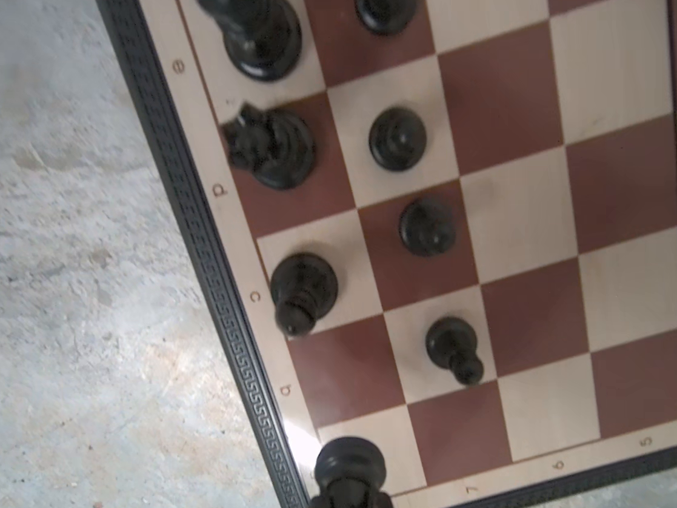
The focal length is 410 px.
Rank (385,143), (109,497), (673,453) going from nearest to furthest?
(385,143) < (673,453) < (109,497)

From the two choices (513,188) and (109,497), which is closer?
(513,188)

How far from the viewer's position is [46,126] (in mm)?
134

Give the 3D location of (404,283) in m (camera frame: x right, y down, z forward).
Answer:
(0.021, 0.009, 0.125)

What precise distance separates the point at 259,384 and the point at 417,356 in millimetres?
52

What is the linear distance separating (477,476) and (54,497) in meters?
0.163

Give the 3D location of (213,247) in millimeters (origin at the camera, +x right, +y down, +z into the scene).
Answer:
(-37, -1, 123)

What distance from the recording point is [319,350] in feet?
0.424

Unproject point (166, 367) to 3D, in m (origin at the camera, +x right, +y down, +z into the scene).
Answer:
(-0.062, 0.039, 0.148)

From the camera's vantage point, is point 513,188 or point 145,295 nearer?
point 513,188

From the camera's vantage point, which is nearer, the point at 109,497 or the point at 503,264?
the point at 503,264

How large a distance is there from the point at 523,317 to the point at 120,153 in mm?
138

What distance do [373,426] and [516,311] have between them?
0.192ft

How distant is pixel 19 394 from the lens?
15.0cm

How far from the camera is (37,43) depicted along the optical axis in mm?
130

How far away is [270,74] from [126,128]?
0.180ft

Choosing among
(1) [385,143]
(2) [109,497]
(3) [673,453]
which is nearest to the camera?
(1) [385,143]

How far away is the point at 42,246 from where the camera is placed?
140 millimetres

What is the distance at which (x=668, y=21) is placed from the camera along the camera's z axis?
112mm

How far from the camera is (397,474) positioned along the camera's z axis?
0.451 ft

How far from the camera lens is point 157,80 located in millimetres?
116

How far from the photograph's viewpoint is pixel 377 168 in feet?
0.392
